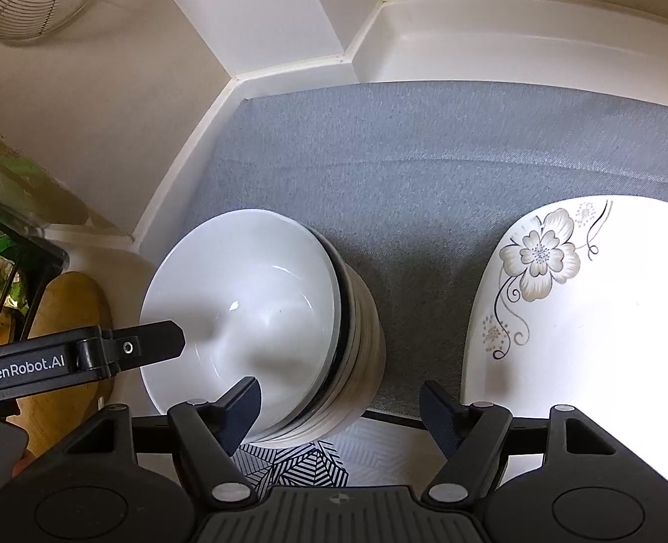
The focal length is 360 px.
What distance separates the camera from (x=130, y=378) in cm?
31.4

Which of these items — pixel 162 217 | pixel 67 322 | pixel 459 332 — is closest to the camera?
pixel 459 332

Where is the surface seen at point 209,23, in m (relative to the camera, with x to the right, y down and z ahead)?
(-0.131, -0.268, 0.314)

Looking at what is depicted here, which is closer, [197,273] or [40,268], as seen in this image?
[197,273]

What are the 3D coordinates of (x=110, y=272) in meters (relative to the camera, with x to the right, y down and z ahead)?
(-0.279, -0.004, 0.403)

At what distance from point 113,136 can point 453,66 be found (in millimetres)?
343

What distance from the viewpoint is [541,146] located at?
25.5cm

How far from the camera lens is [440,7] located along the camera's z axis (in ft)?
1.133

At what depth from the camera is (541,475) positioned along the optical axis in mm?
54

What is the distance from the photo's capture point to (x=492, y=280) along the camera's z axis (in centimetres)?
18.1

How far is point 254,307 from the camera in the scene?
0.182 metres

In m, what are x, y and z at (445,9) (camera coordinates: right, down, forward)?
(0.129, -0.315, 0.345)

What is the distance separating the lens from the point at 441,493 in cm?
5.4

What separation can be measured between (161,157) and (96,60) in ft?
0.411

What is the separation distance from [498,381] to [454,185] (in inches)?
6.27

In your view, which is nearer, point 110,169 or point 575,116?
point 575,116

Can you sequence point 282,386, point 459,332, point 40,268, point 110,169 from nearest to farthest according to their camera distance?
point 282,386
point 459,332
point 110,169
point 40,268

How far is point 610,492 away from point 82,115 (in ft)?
1.230

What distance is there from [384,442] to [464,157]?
223 millimetres

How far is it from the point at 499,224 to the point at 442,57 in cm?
23.2

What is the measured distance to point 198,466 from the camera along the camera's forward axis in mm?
62

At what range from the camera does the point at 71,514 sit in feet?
0.129

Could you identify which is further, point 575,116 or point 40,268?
point 40,268
